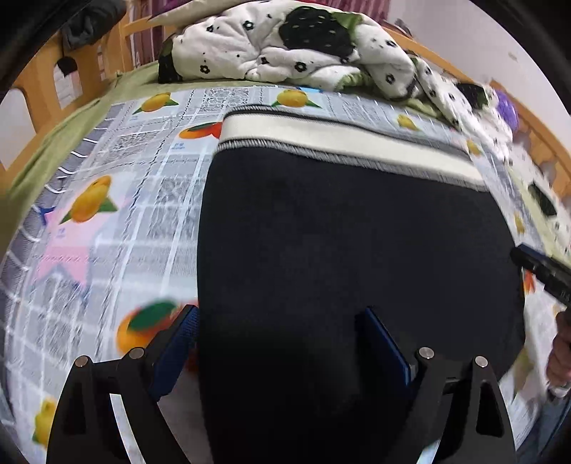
Q: Looking at this photo, what's the depth of the spot at pixel (129, 345)? Use a full sentence.
A: In camera coordinates, the spot at pixel (129, 345) has a depth of 11.0cm.
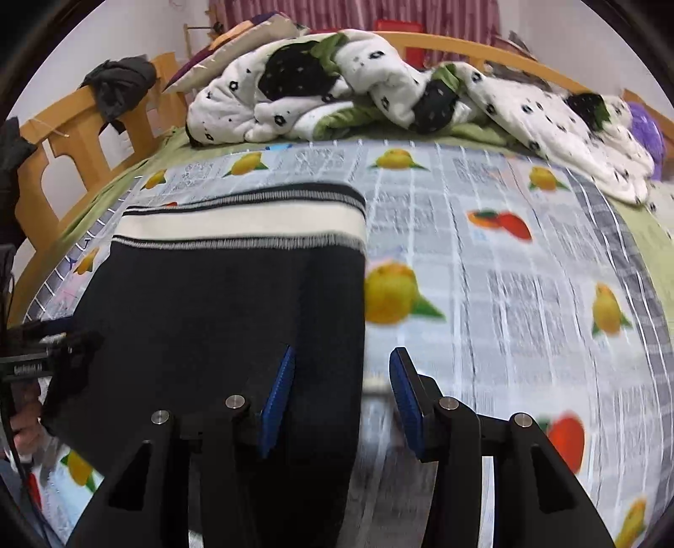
Q: Looking at this photo, what's the depth of the spot at pixel (513, 385)? Use a full sentence.
A: In camera coordinates, the spot at pixel (513, 385) has a depth of 14.3cm.
